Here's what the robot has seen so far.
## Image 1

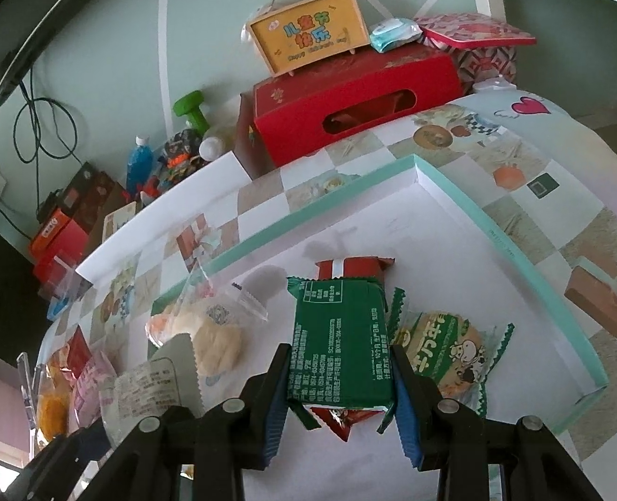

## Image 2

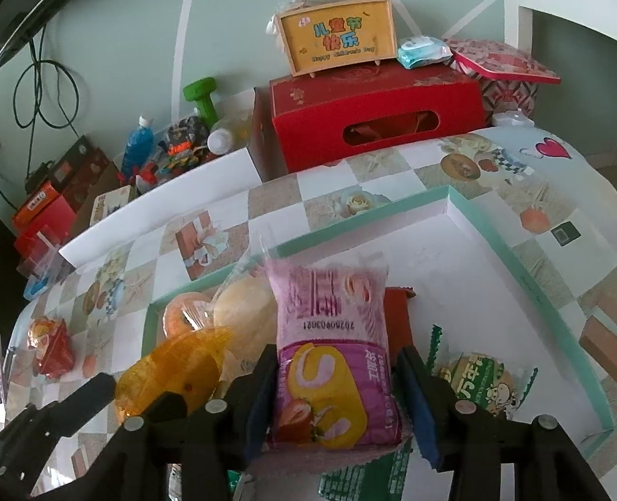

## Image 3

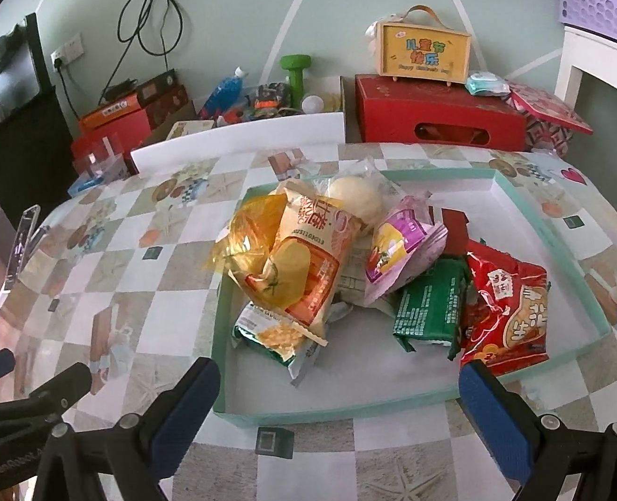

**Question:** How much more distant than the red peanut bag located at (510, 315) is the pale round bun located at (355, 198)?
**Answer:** By about 11.3 centimetres.

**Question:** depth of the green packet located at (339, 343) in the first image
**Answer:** 11.1 centimetres, roughly.

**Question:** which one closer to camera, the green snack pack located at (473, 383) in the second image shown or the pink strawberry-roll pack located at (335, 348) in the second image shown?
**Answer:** It looks like the pink strawberry-roll pack is nearer.

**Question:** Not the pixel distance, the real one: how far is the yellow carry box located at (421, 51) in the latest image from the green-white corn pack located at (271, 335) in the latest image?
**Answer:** I get 62.7 centimetres.

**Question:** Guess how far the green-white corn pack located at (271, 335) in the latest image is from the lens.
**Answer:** Close to 17.5 centimetres.

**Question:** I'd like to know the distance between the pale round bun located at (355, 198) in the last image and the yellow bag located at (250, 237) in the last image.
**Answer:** roughly 9.9 centimetres

